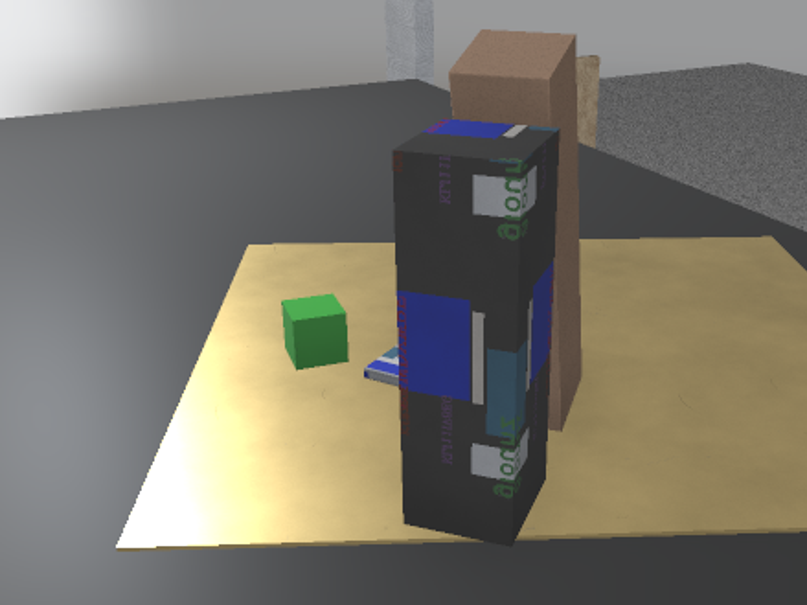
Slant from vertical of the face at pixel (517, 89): 15 deg
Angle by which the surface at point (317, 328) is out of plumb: 1 deg
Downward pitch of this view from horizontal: 23 deg
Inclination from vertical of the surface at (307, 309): 89 deg
